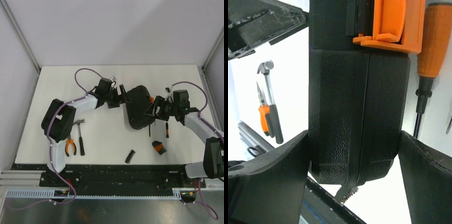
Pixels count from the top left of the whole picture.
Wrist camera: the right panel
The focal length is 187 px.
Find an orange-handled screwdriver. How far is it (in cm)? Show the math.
Pixel: (433, 38)
Endpoints: (418, 60), (442, 64)
Size in pixels = √((442 - 418)² + (64 - 60)²) = 24 px
Actual size ≈ 2.4 cm
Depth = focal length × actual size / size in pixels = 187 × 2.4 / 24 = 18.7 cm
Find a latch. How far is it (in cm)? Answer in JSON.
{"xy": [391, 26], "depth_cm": 10.4}
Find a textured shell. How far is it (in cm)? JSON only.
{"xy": [356, 107], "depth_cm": 11.6}
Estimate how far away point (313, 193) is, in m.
0.440
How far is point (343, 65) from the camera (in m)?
0.111
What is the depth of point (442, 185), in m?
0.072
